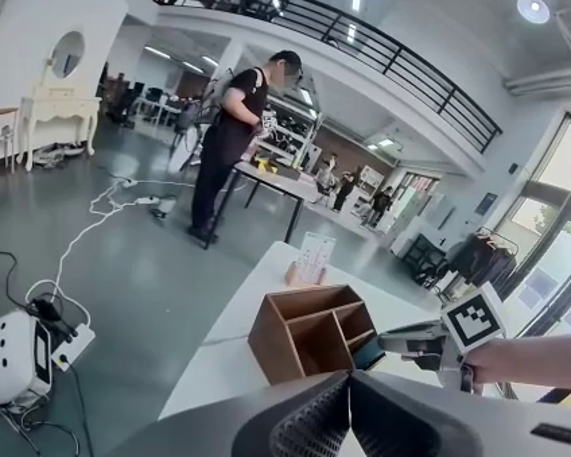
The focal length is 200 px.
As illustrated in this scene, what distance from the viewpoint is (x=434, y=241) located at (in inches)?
127.83

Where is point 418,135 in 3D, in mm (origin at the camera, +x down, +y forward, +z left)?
(-1974, 3410, -2452)

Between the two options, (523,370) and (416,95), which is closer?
(523,370)

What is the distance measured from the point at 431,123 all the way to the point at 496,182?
1.601 m

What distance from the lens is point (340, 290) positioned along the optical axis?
38.9cm

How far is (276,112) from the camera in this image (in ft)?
12.905

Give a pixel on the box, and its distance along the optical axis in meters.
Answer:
[311,329], 0.304 meters

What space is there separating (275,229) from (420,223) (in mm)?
3050

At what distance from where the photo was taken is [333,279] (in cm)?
62.2

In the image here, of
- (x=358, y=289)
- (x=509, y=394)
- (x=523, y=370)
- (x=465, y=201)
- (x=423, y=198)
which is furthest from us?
(x=423, y=198)

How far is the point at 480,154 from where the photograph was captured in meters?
2.779

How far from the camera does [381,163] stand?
5.300 meters

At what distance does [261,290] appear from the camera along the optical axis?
18.22 inches

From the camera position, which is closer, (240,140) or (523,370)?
(523,370)

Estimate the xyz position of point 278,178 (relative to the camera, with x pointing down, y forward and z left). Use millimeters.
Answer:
(-406, 1723, 66)

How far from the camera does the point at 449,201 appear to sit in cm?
343.2

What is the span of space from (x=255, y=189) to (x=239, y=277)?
1.354 meters

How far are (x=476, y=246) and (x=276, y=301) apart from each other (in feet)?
10.941
